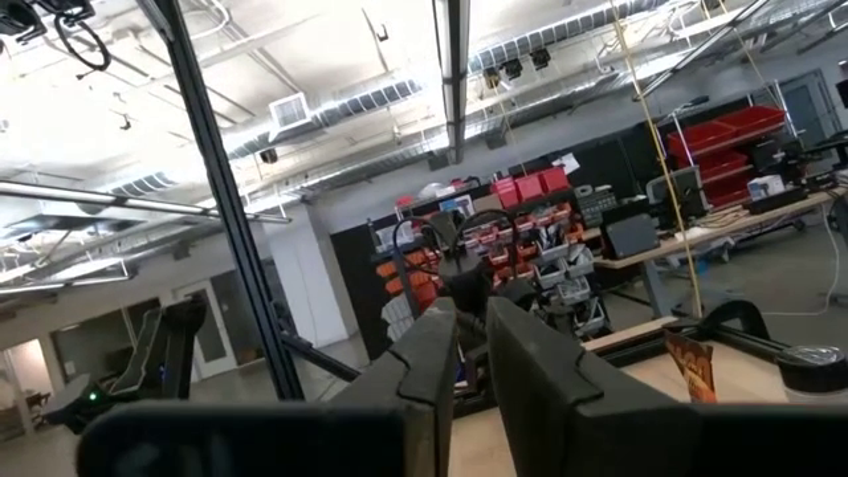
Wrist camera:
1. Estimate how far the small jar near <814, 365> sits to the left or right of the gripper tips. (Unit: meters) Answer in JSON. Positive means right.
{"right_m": 0.294}
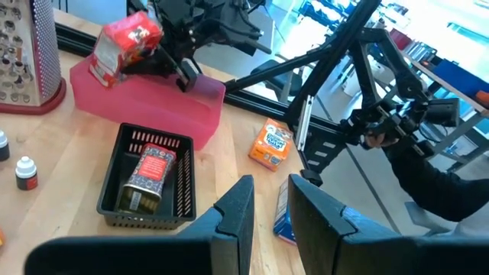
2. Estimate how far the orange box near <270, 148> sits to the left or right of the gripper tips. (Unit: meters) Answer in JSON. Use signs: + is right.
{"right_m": 0.039}
